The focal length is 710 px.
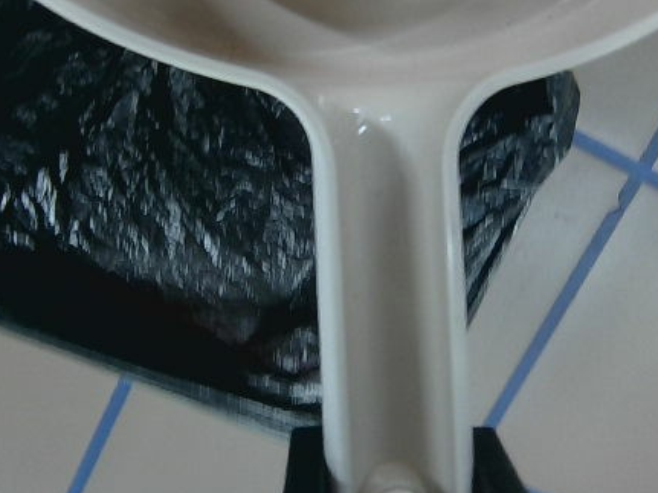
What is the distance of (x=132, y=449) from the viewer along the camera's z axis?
537 millimetres

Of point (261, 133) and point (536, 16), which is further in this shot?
point (261, 133)

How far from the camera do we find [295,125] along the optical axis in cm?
38.5

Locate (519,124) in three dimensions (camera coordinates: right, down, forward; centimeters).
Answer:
(10.3, -6.6, 38.0)

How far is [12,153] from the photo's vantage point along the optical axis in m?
0.396

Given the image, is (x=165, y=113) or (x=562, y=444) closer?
(x=165, y=113)

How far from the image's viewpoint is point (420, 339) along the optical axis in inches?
5.64

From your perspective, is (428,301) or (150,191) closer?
(428,301)

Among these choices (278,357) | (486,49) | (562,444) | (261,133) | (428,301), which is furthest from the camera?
(562,444)

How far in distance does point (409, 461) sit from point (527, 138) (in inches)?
10.88

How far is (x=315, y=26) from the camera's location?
0.199 meters

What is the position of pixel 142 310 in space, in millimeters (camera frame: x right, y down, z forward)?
(-109, 38, 419)

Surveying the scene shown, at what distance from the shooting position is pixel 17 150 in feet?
1.298

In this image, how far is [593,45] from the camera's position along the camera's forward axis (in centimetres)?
15.2

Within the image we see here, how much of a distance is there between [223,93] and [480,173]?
0.147 m

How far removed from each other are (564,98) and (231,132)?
18.2cm

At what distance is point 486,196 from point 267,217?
123mm

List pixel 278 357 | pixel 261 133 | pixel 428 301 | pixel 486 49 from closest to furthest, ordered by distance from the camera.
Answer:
pixel 428 301 → pixel 486 49 → pixel 261 133 → pixel 278 357

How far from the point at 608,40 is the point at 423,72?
0.042m

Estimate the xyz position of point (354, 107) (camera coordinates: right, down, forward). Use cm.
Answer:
(0.5, -2.9, 14.5)

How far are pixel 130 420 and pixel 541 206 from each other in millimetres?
333

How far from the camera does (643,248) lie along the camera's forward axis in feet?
1.538

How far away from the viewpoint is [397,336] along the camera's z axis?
0.474ft
